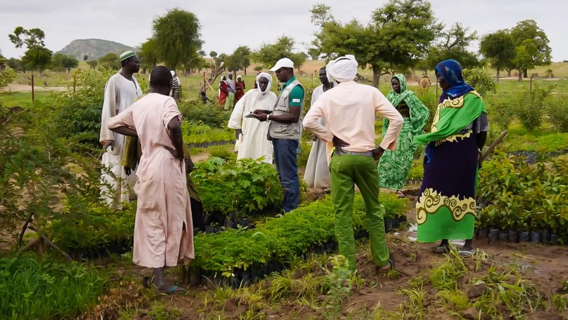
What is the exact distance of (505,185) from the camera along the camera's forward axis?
657 cm

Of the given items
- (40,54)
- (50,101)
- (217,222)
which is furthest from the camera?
(40,54)

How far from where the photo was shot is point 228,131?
16869 mm

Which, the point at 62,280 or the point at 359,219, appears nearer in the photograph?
the point at 62,280

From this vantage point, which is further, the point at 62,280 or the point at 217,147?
the point at 217,147

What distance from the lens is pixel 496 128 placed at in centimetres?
1514

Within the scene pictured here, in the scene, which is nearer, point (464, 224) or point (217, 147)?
point (464, 224)

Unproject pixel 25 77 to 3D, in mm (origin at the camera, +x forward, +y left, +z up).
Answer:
(38929, 17561, 5570)

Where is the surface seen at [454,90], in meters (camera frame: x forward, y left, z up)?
(5.36, -1.60, 0.65)

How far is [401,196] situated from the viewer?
27.8ft

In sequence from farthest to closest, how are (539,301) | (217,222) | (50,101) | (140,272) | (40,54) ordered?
(40,54) > (50,101) > (217,222) > (140,272) > (539,301)

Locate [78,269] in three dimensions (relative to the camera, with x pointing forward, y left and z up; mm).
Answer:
(4628, 1661, -882)

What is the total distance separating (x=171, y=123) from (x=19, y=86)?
130ft

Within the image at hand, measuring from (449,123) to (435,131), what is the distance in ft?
0.47

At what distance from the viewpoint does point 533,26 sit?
46.5m

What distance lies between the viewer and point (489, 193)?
6728 millimetres

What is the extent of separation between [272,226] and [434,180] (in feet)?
5.43

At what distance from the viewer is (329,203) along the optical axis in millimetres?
6516

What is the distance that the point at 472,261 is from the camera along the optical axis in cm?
499

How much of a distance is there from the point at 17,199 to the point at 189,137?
31.3ft

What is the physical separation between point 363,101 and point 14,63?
61309mm

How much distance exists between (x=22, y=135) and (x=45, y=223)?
29.7 inches

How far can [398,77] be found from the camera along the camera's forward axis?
316 inches
